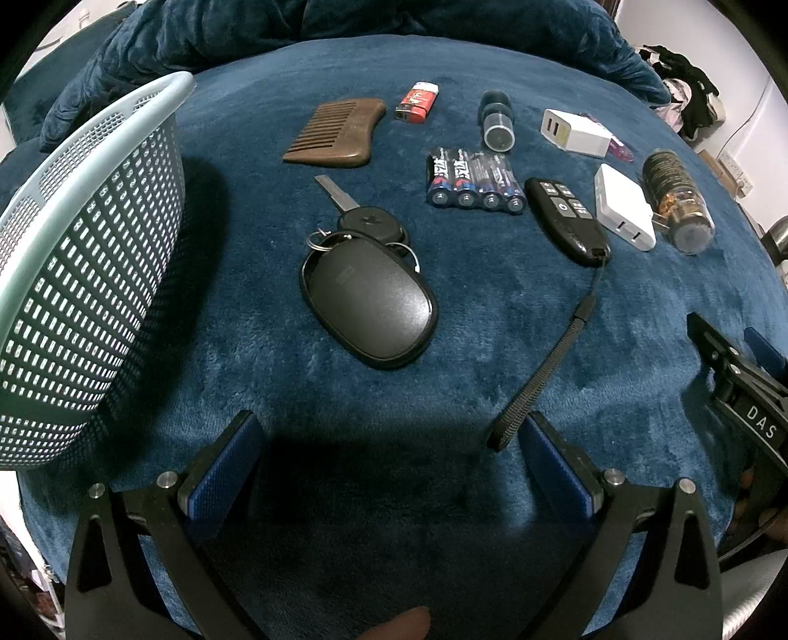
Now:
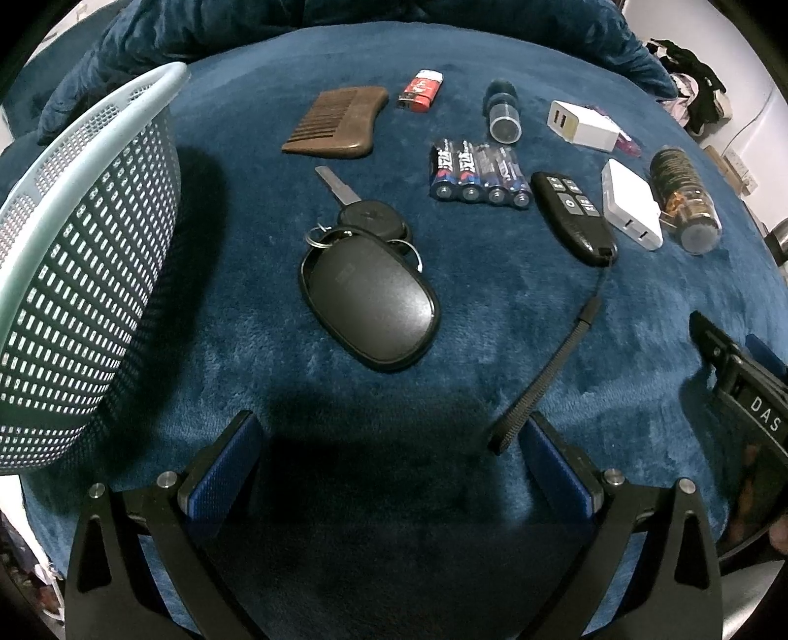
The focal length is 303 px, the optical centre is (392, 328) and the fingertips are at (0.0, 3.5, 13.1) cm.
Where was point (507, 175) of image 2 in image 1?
[501, 181]
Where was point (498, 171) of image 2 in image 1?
[492, 177]
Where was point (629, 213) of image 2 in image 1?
[622, 215]
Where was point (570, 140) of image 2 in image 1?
[563, 147]
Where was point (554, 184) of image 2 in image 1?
[547, 189]
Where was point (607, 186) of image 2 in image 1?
[600, 191]
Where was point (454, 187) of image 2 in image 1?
[450, 193]
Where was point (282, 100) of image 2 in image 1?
[282, 112]
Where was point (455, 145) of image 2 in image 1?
[450, 153]
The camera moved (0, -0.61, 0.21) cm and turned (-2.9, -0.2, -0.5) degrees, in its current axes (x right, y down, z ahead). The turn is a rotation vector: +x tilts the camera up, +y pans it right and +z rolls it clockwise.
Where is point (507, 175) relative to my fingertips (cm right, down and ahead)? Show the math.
Same point in image 1: (501, 181)
Lens distortion: too large to triangulate
Estimated depth: about 13.8 cm
Right of the camera: about 6.1 cm
Down from the camera: about -8.1 cm
Offset = (right, down, depth) - fingertips = (6.1, -8.1, 13.8) - (0.0, 3.5, 13.1) = (6.1, -11.6, 0.7) cm
If I closed now, would that point be between the fingertips? no
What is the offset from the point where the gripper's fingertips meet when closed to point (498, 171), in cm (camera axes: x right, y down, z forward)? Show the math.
Same point in image 1: (492, 177)
Lens distortion: too large to triangulate
Estimated depth: about 13.9 cm
Right of the camera: about 5.6 cm
Down from the camera: about -8.4 cm
Offset = (right, down, depth) - fingertips = (5.6, -8.4, 13.9) - (0.0, 3.5, 13.1) = (5.6, -11.9, 0.8) cm
If I closed now, would that point be between the fingertips? no
